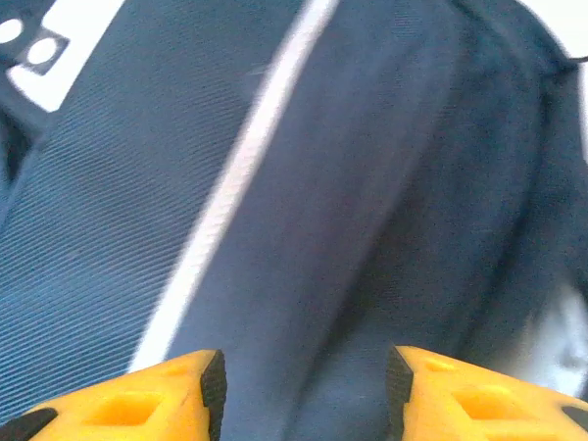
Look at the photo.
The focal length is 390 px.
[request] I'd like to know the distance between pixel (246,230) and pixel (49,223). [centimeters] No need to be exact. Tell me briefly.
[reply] A string stretched from pixel (246,230) to pixel (49,223) would measure 9 cm.
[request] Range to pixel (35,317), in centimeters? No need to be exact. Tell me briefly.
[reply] Measured from the camera, pixel (35,317) is 16 cm away.
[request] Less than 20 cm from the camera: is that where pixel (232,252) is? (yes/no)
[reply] yes
